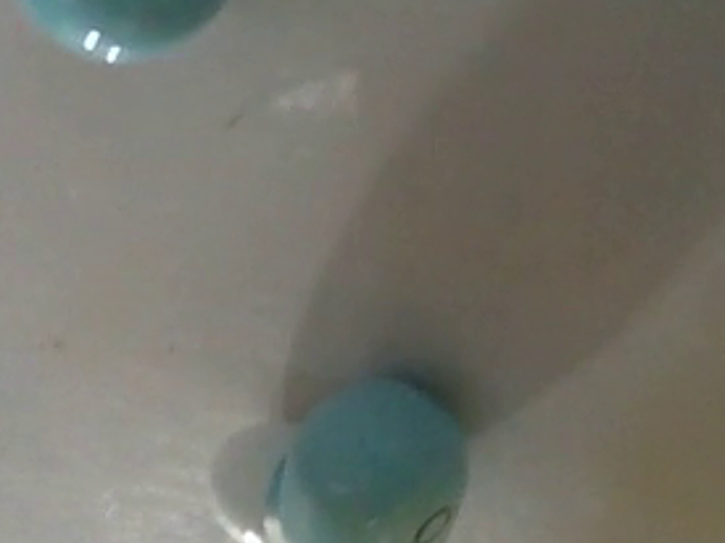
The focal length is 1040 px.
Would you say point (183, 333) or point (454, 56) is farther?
point (183, 333)

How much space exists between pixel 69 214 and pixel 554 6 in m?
0.050

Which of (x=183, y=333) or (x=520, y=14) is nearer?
(x=520, y=14)

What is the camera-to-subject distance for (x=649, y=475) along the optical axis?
0.086m

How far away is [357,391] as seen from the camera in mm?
88

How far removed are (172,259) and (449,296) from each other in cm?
2.6

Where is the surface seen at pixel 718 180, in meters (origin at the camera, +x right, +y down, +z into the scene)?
(0.023, -0.006, 0.068)

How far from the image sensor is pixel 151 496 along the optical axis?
119mm

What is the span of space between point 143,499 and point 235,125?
0.185 ft

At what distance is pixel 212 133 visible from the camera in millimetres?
82

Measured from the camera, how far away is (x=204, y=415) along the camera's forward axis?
105 mm

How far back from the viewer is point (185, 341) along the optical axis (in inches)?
3.90

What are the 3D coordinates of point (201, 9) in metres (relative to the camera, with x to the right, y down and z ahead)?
(-0.010, -0.016, 0.065)

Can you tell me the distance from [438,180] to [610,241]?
0.013m

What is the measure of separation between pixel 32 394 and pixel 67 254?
0.025 m

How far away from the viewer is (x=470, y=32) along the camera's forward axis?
6.8 cm

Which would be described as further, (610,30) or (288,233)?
(288,233)

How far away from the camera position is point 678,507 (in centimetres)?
8.6

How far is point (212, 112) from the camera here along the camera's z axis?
3.19 inches

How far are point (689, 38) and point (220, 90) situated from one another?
3.5 cm

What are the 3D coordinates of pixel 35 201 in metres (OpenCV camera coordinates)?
(-0.030, -0.006, 0.096)
